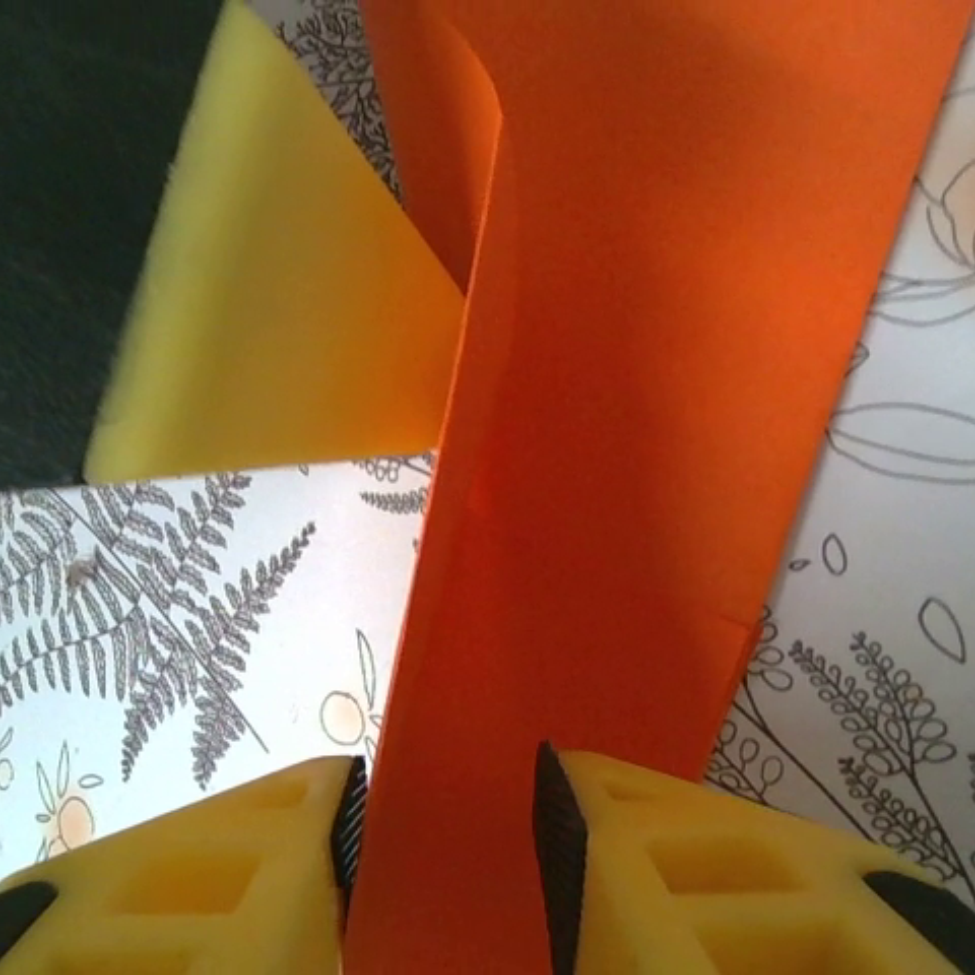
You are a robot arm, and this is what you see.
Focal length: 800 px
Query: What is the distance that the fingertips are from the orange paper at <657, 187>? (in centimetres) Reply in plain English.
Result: Close to 8.0 cm.
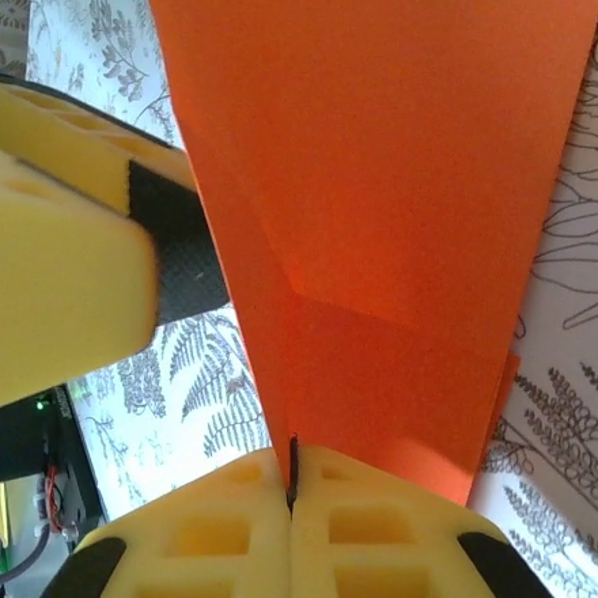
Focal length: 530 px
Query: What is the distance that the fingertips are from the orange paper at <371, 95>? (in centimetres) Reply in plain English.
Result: Close to 7.0 cm.
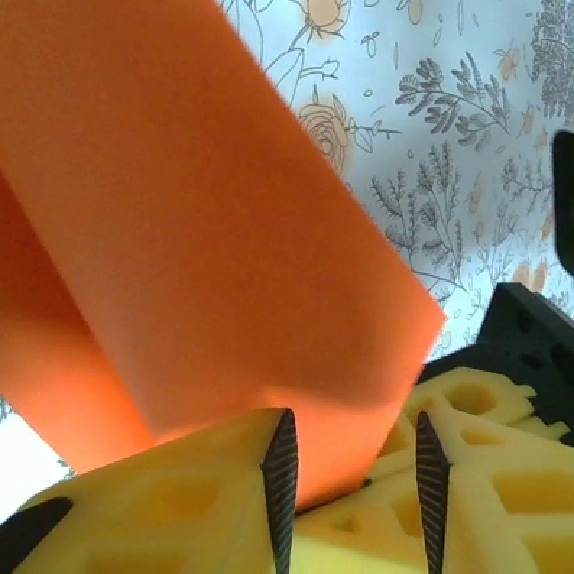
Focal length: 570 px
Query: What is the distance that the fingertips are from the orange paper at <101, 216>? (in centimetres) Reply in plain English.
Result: Close to 5.4 cm.
